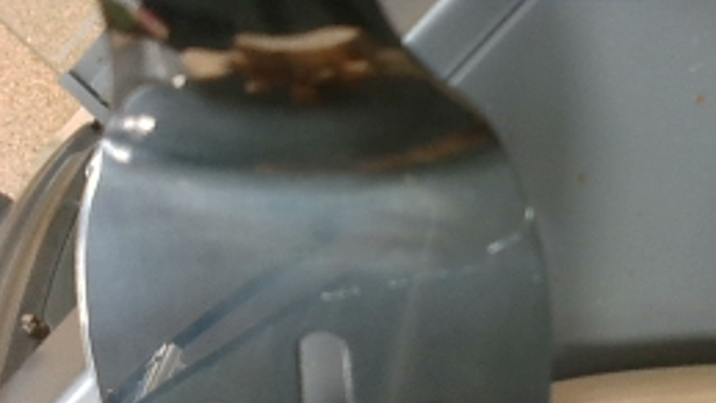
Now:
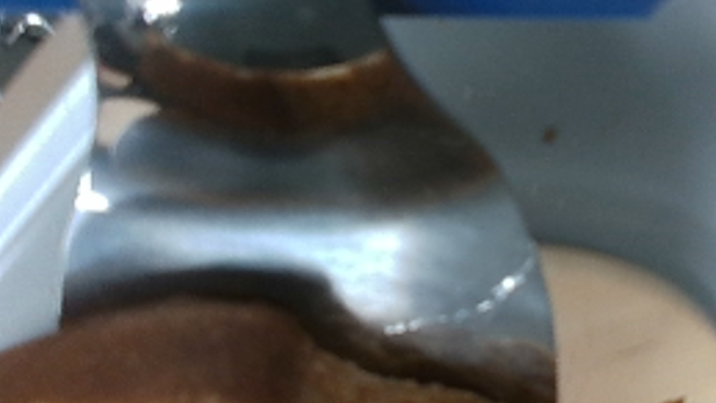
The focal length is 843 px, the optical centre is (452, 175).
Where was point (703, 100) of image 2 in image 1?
out of view
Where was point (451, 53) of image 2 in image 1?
[710, 131]
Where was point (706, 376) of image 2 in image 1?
out of view
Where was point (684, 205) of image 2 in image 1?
out of view
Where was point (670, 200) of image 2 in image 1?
out of view
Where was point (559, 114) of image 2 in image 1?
out of view
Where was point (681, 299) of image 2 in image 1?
out of view
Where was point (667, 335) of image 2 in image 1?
out of view
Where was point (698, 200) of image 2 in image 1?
out of view
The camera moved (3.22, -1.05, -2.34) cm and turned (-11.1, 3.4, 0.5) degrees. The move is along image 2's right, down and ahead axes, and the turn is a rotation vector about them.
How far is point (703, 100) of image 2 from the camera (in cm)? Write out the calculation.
Same point in image 1: out of view, so can't triangulate
Estimated depth ≈ 16.5 cm
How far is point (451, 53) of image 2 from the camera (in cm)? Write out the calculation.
Same point in image 1: (710, 131)
Lens distortion: small
Without the rotation = (710, 131) rotated by (11.1, -3.4, -0.5) degrees = (662, -37)
Shift in x = 662 − 451 = 211 px
Pixels from centre = 662 − 452 = 210 px
Depth = (focal length × move right − pixels from centre × move ahead) / shift = (843 × 3.22 − 210 × (-2.34)) / 211 = (2714.46 − (-491.4)) / 211 = 3205.86 / 211 = 15.2 cm
